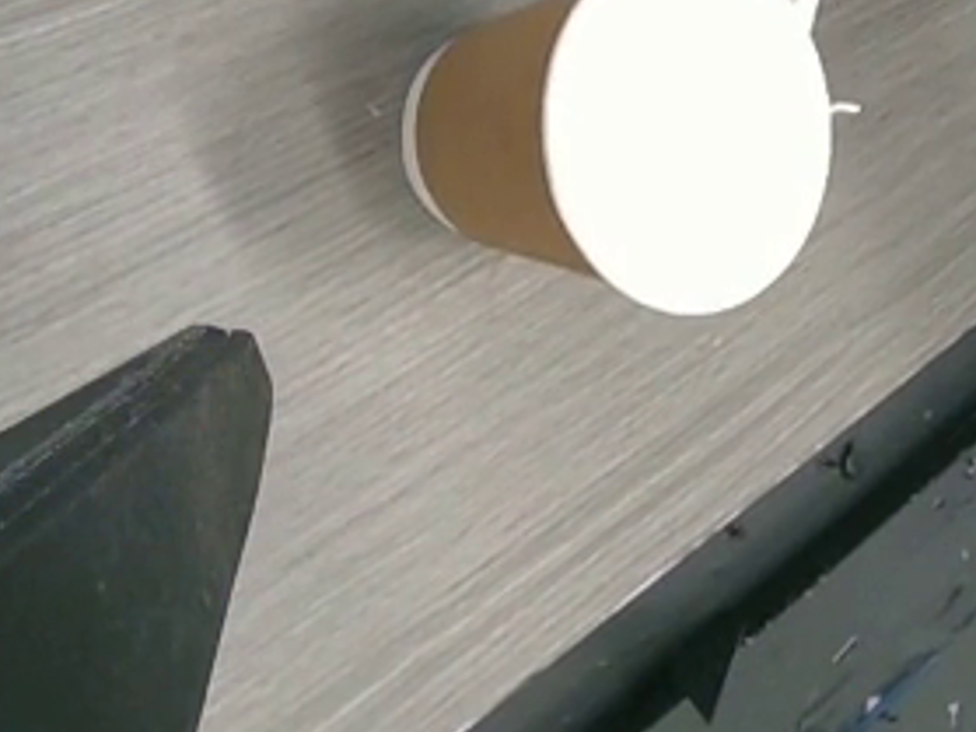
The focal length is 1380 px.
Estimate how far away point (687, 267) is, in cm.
32.6
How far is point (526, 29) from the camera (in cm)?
32.5
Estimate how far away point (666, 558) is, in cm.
44.2
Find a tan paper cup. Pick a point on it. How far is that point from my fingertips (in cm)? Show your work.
Where the fingertips would meet: pixel (654, 355), depth ≈ 14.9 cm
Tan paper cup: pixel (624, 134), depth ≈ 31.3 cm
Forward = object depth - fingertip depth = 31.3 - 14.9 = 16.4 cm
Right of the fingertips ≈ -1.1 cm
Down from the fingertips ≈ -3.0 cm
Total distance = sqrt(forward^2 + right^2 + down^2) = sqrt(16.4^2 + (-1.1)^2 + (-3.0)^2) = 16.7 cm
